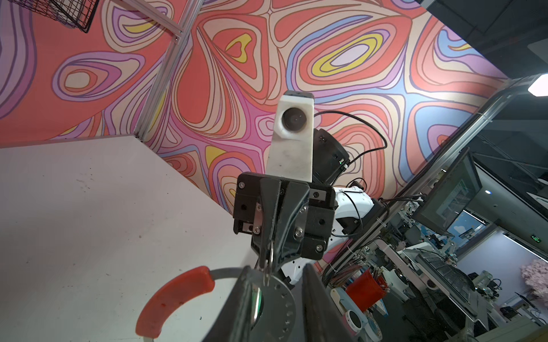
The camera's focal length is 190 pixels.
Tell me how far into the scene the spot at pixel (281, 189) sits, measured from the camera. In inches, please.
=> 7.1 inches.
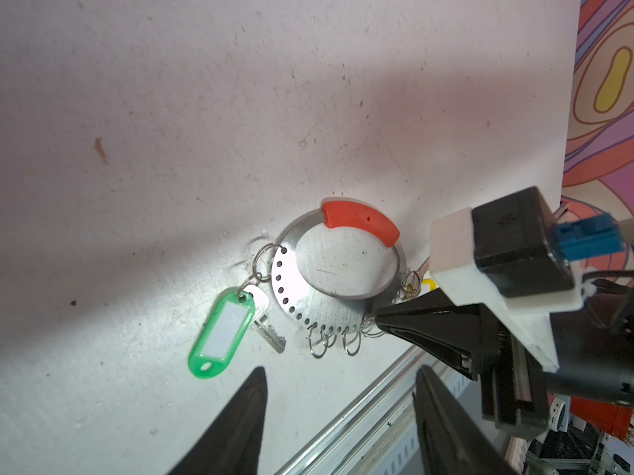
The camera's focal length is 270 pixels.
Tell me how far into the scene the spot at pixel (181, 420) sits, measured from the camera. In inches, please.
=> 6.1 inches.
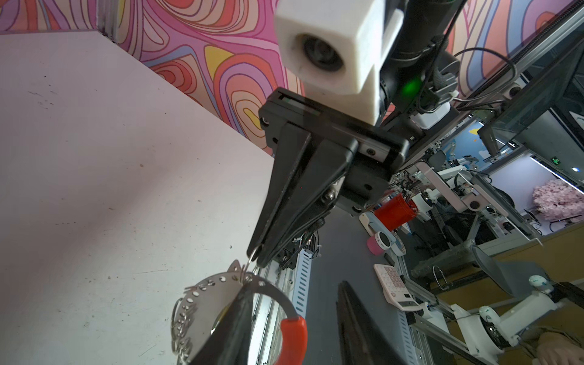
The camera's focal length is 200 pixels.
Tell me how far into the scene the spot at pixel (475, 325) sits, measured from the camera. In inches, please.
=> 28.2 inches.
